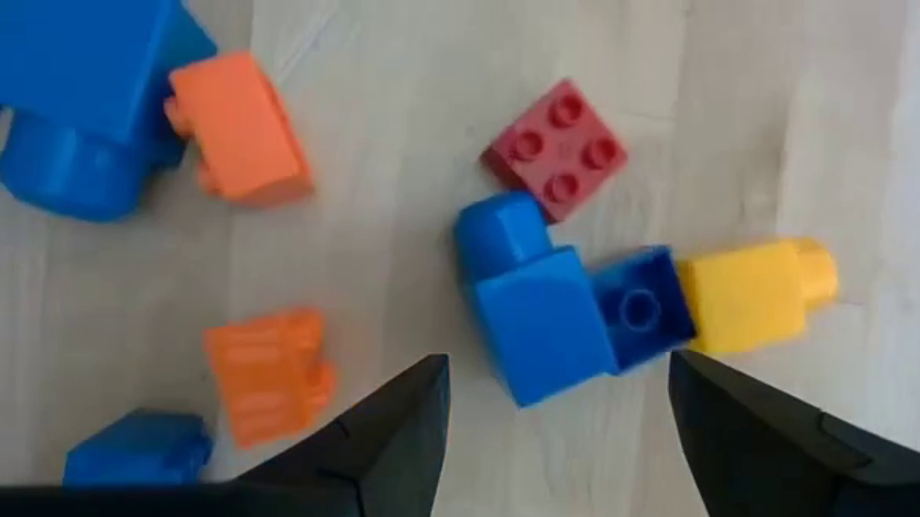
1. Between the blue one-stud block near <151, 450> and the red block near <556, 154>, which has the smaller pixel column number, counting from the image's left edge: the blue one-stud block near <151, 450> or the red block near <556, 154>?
The blue one-stud block.
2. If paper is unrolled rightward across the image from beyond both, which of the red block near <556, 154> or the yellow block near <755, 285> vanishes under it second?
The yellow block.
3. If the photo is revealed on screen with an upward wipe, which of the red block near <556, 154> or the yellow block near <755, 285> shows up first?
The yellow block.
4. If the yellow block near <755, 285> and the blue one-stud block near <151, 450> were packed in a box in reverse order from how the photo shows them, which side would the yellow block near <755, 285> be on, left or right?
Left.
